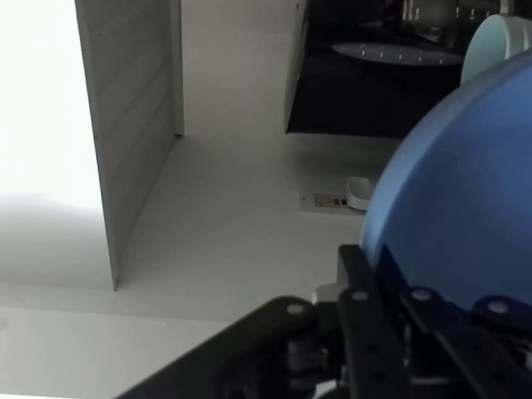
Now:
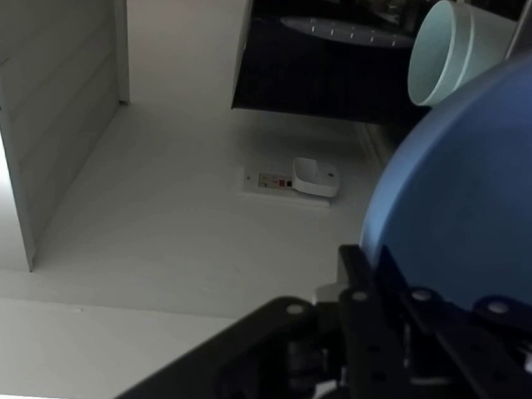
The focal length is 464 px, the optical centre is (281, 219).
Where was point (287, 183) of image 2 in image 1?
[342, 202]
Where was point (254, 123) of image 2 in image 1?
[306, 147]
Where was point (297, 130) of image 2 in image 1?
[345, 152]
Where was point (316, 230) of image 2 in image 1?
hidden
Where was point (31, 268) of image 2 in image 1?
[115, 288]
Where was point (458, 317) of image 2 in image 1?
on the gripper
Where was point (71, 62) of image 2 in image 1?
[142, 98]
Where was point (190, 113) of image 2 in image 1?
[241, 142]
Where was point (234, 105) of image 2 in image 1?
[288, 130]
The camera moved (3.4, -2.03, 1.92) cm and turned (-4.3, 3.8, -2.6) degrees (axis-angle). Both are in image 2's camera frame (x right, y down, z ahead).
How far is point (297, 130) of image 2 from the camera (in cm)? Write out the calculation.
Match in image 1: (345, 152)
Lens distortion: small
Without the rotation = (345, 152) rotated by (4.3, -3.8, 2.6) degrees = (318, 119)
Shift in x = 318 - 297 = 21 px
Pixels from centre = 318 - 281 = 37 px
Depth = (focal length × move right - pixels from centre × move ahead) / shift = (464 × 3.4 - 37 × 1.92) / 21 = (1577.6 - 71.04) / 21 = 1506.56 / 21 = 71.7 cm
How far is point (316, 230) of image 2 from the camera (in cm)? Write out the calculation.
Match in image 1: hidden, so can't triangulate
Depth by eye ≈ 53.5 cm
